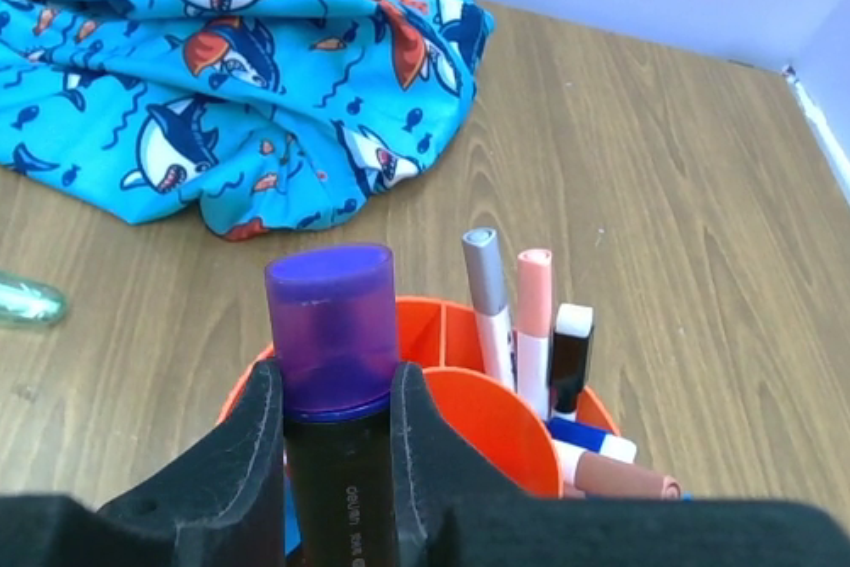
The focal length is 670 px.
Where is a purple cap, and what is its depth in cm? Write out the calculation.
Position in the image: (331, 294)
Opposite edges: (274, 339), (395, 326)
Size in pixels = sqrt((395 - 274)**2 + (339 - 326)**2) = 122 px
Actual size ~ 2.4 cm
Distance = focal length * actual size / size in pixels = 670 * 2.4 / 122 = 13.2 cm
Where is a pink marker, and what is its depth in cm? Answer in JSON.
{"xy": [535, 262], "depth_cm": 23.0}
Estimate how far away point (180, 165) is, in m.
0.380
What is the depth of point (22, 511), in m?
0.034
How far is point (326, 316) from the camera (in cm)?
12.7
